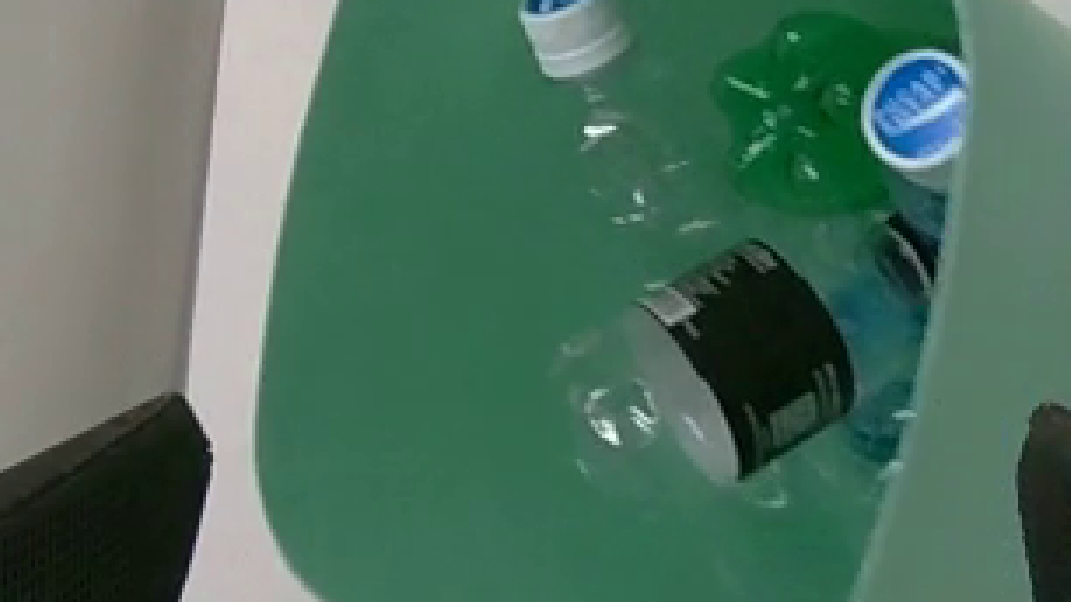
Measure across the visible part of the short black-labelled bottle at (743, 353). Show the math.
True span ≈ 6.8 cm
Endpoints: (732, 248), (758, 477)
Span in the image = √((758 - 732)² + (477 - 248)²) = 230 px
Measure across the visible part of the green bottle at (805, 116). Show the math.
True span ≈ 6.0 cm
Endpoints: (794, 216), (817, 11)
Span in the image = √((817 - 794)² + (216 - 11)²) = 206 px
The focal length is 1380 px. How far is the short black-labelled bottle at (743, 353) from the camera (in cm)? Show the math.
Depth = focal length · true span / span in the image = 1380 · 6.8 / 230 = 40.8 cm
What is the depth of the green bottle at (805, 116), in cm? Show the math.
Depth = focal length · true span / span in the image = 1380 · 6.0 / 206 = 40.2 cm
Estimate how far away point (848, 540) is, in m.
0.538
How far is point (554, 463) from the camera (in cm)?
44.2
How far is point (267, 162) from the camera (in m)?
0.834
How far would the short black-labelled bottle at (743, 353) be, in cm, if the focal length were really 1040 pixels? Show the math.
Depth = focal length · true span / span in the image = 1040 · 6.8 / 230 = 30.7 cm
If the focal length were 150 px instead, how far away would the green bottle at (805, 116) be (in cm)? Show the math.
Depth = focal length · true span / span in the image = 150 · 6.0 / 206 = 4.4 cm
